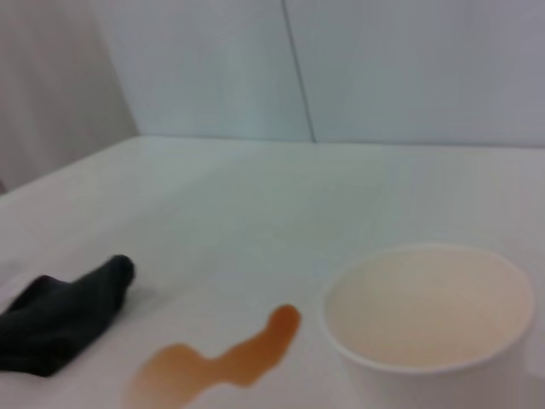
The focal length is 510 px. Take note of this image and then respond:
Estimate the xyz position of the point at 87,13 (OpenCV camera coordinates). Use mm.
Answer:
(-408, -413, 1115)

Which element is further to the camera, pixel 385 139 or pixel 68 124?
pixel 68 124

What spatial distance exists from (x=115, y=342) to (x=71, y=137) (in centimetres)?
120.0

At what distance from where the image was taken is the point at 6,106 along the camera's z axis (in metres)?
1.58

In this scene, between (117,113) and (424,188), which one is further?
(117,113)

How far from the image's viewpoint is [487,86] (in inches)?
17.52

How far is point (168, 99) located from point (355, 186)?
15.83 inches

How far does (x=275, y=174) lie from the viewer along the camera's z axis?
56.0cm

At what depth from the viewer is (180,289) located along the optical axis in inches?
15.30

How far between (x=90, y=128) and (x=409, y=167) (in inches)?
41.58

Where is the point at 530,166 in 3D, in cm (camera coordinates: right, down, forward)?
(20.3, -3.2, 41.9)

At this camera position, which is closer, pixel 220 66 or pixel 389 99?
pixel 389 99

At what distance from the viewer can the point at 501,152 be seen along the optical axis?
1.503 feet

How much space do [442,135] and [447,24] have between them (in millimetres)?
105

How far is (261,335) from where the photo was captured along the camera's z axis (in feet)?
1.03

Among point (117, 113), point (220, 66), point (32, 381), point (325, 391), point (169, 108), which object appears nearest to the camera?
point (325, 391)

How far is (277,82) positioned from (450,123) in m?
0.21

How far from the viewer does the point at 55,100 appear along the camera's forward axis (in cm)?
137.0

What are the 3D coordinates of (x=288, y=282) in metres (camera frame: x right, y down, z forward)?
(0.007, 0.053, 0.359)

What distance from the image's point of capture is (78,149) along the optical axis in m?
1.43

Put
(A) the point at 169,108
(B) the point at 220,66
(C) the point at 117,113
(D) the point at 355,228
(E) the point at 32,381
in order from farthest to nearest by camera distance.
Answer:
(C) the point at 117,113, (A) the point at 169,108, (B) the point at 220,66, (D) the point at 355,228, (E) the point at 32,381

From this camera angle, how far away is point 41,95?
140.6 centimetres

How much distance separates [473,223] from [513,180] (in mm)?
71
